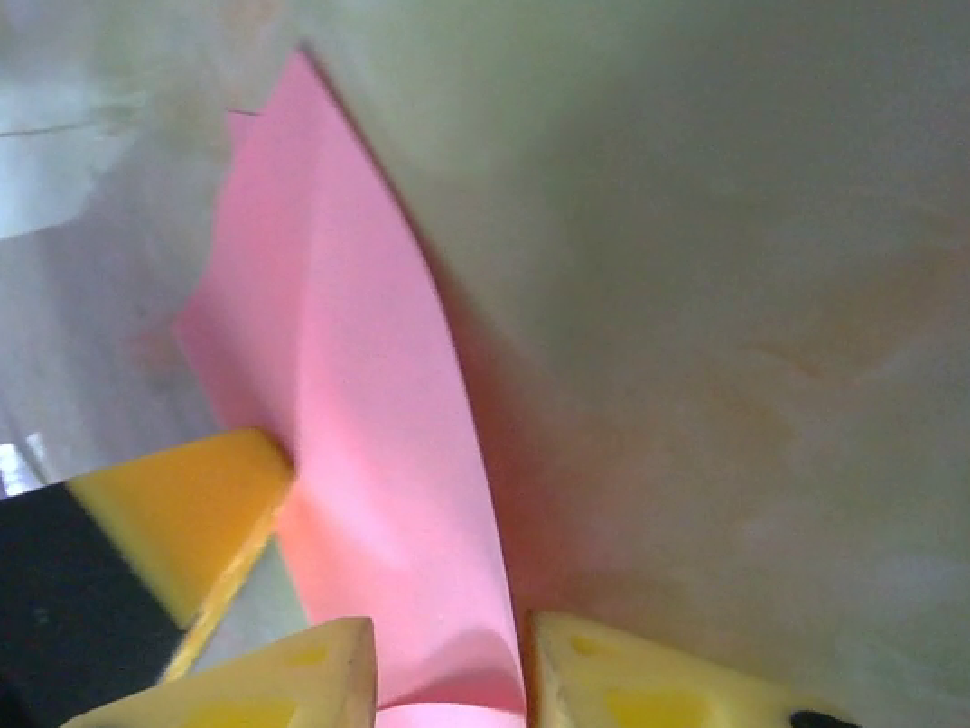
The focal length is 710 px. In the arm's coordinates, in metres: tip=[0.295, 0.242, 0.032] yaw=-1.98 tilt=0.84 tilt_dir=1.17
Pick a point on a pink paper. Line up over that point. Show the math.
Pink paper: pixel (311, 327)
Where the gripper would land: (544, 576)
Offset right in the image ~ -0.053 m
Offset up in the image ~ 0.025 m
Image right, in the arm's axes = (cos(yaw), sin(yaw)) = (cos(-1.98), sin(-1.98)) = (-0.398, -0.917)
Image up, in the arm's axes = (-sin(yaw), cos(yaw)) = (0.917, -0.398)
Move = offset right * image right + offset up * image up = -0.053 * (-0.398, -0.917) + 0.025 * (0.917, -0.398) = (0.044, 0.039) m
Target = tip + move = (0.295, 0.242) + (0.044, 0.039) = (0.339, 0.281) m
Length of the move = sqrt(0.044**2 + 0.039**2) = 0.059 m
Already lined up (within 0.02 m)? 0.059 >= 0.02, so no
